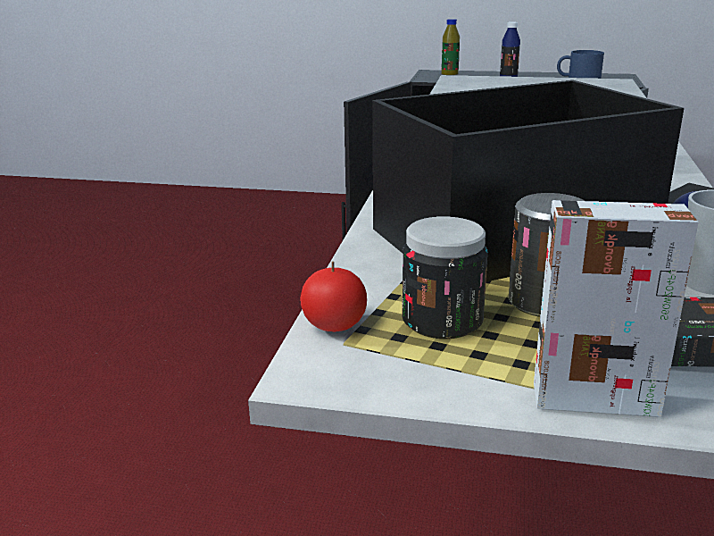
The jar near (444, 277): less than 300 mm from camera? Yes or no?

No

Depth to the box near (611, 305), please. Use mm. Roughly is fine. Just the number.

548

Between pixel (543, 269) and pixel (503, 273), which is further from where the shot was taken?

pixel (503, 273)

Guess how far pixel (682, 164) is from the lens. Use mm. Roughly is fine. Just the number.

1217

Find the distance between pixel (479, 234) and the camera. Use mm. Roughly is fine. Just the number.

678

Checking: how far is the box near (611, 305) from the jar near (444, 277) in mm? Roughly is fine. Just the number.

164

